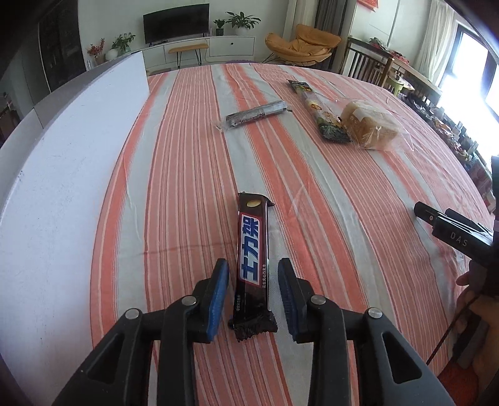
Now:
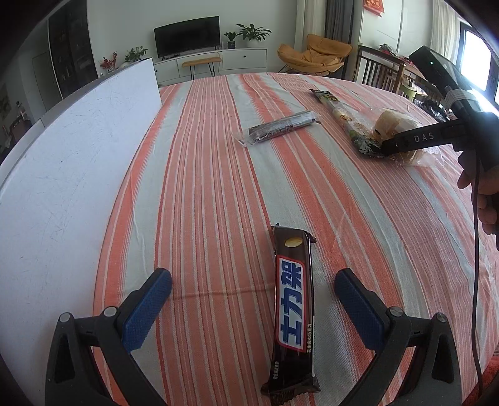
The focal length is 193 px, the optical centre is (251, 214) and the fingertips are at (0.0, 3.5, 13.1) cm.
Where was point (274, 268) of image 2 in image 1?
[238, 223]
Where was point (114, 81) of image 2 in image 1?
[107, 77]
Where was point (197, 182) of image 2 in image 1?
[180, 161]
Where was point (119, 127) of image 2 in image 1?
[113, 115]
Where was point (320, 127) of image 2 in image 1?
[291, 115]
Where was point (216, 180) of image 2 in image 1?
[196, 159]
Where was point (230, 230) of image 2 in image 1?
[205, 198]
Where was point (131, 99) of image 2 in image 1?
[123, 91]
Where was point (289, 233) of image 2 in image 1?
[251, 197]
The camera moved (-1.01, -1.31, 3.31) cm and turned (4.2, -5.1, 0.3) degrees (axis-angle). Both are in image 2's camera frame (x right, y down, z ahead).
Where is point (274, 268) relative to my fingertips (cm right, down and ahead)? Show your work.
Match in image 1: (238, 223)
Lens distortion: small
Without the rotation = (238, 223) rotated by (-4.2, 5.1, -0.3) degrees = (255, 237)
Parallax in y = 237 − 268 = -31 px
Pixels from centre = 237 − 214 = 23 px
Depth = (focal length × move down − pixels from centre × move ahead) ÷ parallax = (193 × (-1.31) − 23 × 3.31) ÷ (-31) = (-252.83 − 76.13) ÷ (-31) = -328.96 ÷ (-31) = 10.6 cm
Right of the camera = (x − centre x) × depth ÷ focal length = (274 − 251) × 10.6 ÷ 193 = 1.3 cm
Down from the camera = (y − centre y) × depth ÷ focal length = (268 − 214) × 10.6 ÷ 193 = 3.0 cm
From the fingertips = (right, down, depth) − fingertips = (1.3, 3.0, 10.6) − (0.0, 3.5, 13.1) = (1.3, -0.5, -2.5) cm
Between the fingers? maybe
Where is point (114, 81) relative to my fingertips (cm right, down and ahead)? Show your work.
Match in image 1: (107, 77)
Lens distortion: too large to triangulate
Depth by eye ≈ 12.2 cm
Right of the camera ≈ -14.1 cm
Down from the camera ≈ -13.7 cm
From the fingertips = (right, down, depth) − fingertips = (-14.1, -13.7, 12.2) − (0.0, 3.5, 13.1) = (-14.1, -17.2, -0.9) cm
Between the fingers? no
